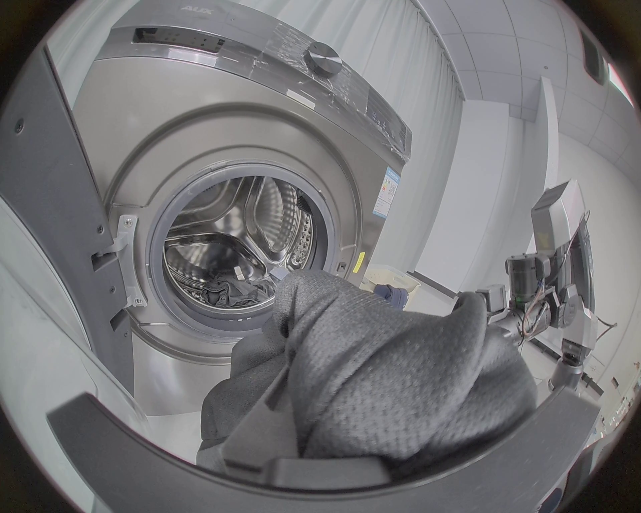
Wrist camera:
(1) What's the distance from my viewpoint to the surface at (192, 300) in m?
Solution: 0.28 m
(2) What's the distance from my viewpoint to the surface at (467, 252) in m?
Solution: 1.85 m
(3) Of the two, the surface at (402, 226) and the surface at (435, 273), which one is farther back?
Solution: the surface at (435, 273)
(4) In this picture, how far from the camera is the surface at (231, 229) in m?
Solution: 0.48 m
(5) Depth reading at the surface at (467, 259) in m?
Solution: 1.86 m
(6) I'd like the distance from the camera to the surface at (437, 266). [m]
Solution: 2.15 m
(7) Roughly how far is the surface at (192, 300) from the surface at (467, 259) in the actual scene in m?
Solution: 2.69 m
